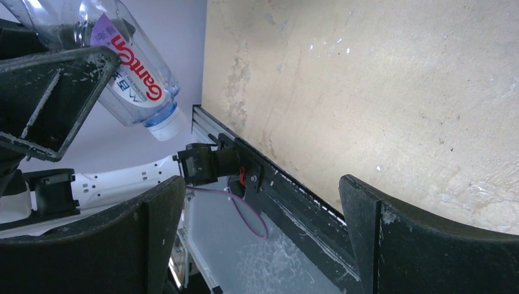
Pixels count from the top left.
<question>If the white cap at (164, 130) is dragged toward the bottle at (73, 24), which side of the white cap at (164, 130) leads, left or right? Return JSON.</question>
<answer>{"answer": "left"}</answer>
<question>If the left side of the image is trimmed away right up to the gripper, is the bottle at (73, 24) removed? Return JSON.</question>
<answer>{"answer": "yes"}</answer>
